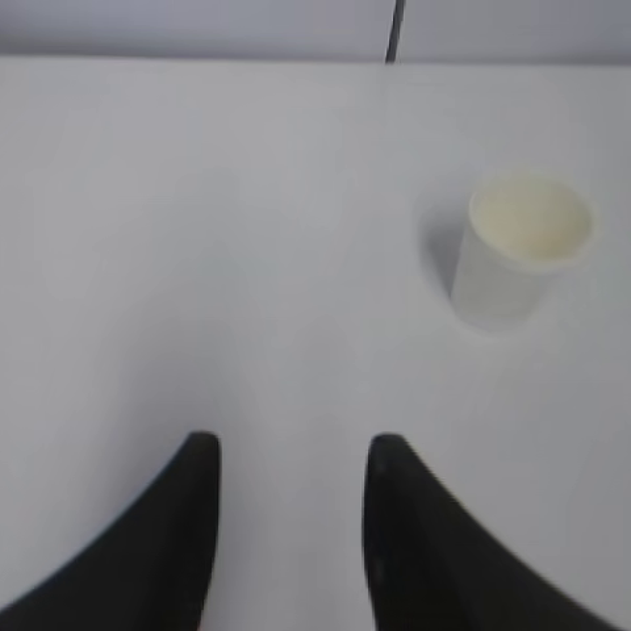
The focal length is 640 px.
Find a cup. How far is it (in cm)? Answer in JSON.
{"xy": [530, 224], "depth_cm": 40.2}
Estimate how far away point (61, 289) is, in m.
0.451
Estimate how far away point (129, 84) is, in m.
0.583
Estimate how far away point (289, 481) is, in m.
0.374
